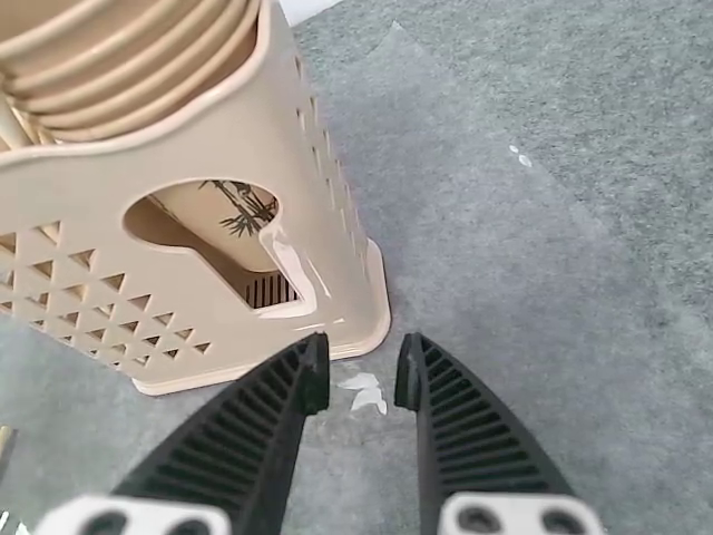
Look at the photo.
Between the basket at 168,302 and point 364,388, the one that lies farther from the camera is point 364,388.
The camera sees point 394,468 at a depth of twenty-two centimetres.
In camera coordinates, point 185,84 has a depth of twelve centimetres.
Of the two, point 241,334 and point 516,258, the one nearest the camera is point 241,334.
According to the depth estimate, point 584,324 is twenty-three centimetres from the camera.
